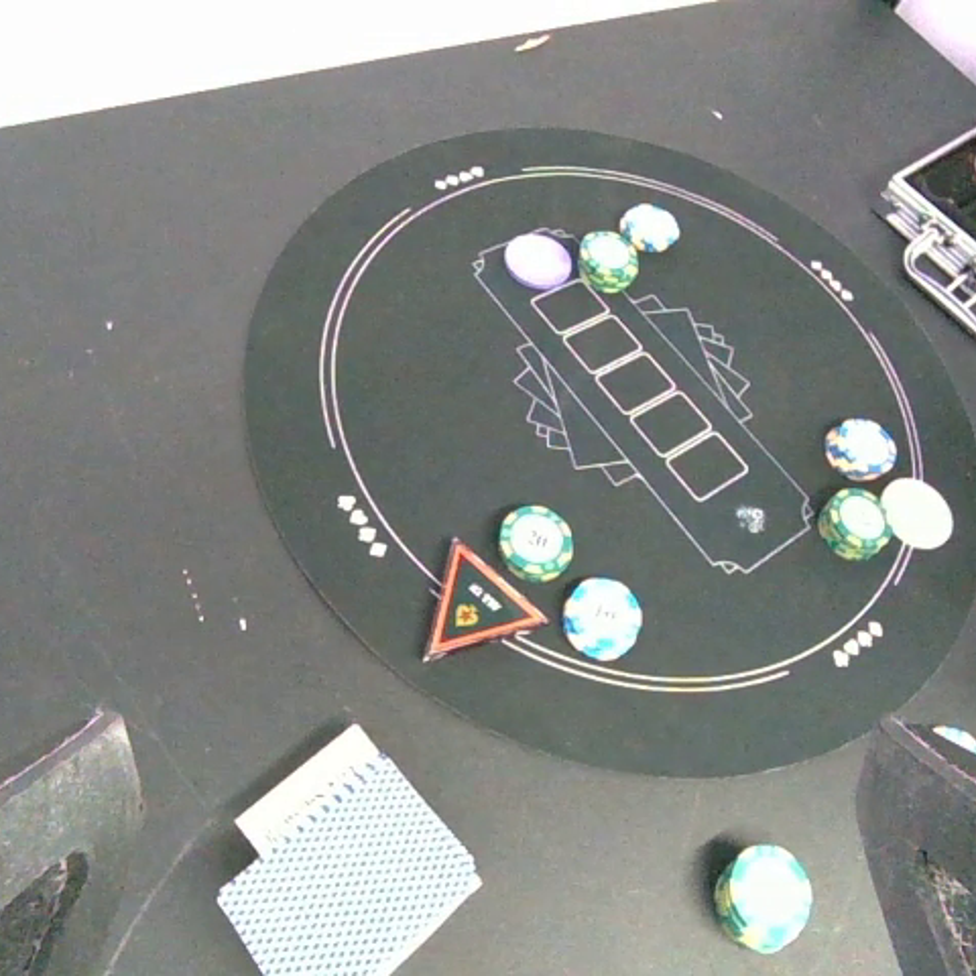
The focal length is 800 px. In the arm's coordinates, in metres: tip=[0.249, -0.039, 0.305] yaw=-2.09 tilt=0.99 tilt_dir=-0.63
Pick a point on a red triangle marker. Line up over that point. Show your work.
Red triangle marker: at (478, 608)
Where the gripper would land: (385, 905)
Error right in the picture ≈ 0.039 m
Error up in the picture ≈ 0.140 m
Picture right, in the arm's axes = (cos(yaw), sin(yaw)) = (cos(-2.09), sin(-2.09)) = (-0.496, -0.868)
Picture up, in the arm's axes = (-sin(yaw), cos(yaw)) = (0.868, -0.496)
Move = error right × picture right + error up × picture up = 0.039 × (-0.496, -0.868) + 0.140 × (0.868, -0.496) = (0.102, -0.103) m
Target = tip + move = (0.249, -0.039) + (0.102, -0.103) = (0.351, -0.142) m
Length of the move = √(0.102² + (-0.103)²) = 0.145 m
Lined up before moving (within 0.02 m)? 0.145 ≥ 0.02, so no
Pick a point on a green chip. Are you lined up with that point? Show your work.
Green chip: at (537, 547)
Where the gripper would land: (385, 905)
Error right in the picture ≈ 0.069 m
Error up in the picture ≈ 0.175 m
Picture right, in the arm's axes = (cos(yaw), sin(yaw)) = (cos(-2.09), sin(-2.09)) = (-0.496, -0.868)
Picture up, in the arm's axes = (-sin(yaw), cos(yaw)) = (0.868, -0.496)
Move = error right × picture right + error up × picture up = 0.069 × (-0.496, -0.868) + 0.175 × (0.868, -0.496) = (0.118, -0.147) m
Target = tip + move = (0.249, -0.039) + (0.118, -0.147) = (0.367, -0.186) m
Length of the move = √(0.118² + (-0.147)²) = 0.189 m
Lined up (within 0.02 m)? 0.189 ≥ 0.02, so no
